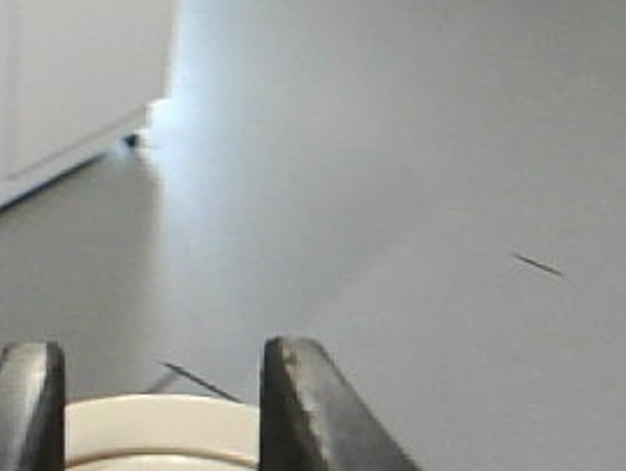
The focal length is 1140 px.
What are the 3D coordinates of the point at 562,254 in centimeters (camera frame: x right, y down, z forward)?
(47.8, 3.2, 233.6)

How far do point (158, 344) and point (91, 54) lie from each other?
0.60 meters

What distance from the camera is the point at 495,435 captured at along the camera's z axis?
5.989 ft

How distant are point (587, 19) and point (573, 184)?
118.3cm

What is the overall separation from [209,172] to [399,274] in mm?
479

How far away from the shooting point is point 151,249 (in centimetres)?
207.2

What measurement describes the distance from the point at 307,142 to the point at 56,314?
34.66 inches

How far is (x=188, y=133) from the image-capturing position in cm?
252.3

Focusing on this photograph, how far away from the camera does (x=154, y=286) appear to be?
1970 millimetres

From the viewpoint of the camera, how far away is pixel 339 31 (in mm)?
3221

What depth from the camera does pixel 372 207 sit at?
232.5 centimetres

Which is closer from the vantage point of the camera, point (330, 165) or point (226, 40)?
point (330, 165)

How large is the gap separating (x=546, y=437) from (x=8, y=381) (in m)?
1.80

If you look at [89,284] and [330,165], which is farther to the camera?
[330,165]

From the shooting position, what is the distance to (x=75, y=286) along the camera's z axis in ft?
6.34

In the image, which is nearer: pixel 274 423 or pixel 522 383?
pixel 274 423

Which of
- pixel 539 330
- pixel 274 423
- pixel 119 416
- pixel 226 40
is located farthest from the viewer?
pixel 226 40

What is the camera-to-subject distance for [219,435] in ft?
0.55

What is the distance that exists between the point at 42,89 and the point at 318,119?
83.7cm

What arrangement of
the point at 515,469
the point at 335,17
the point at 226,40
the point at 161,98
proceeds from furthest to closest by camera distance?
the point at 335,17 → the point at 226,40 → the point at 161,98 → the point at 515,469

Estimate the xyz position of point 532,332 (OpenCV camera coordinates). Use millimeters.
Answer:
(372, 165, 2079)

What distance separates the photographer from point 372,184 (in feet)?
7.93

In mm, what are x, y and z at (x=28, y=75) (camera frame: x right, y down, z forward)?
(-495, -279, 1949)
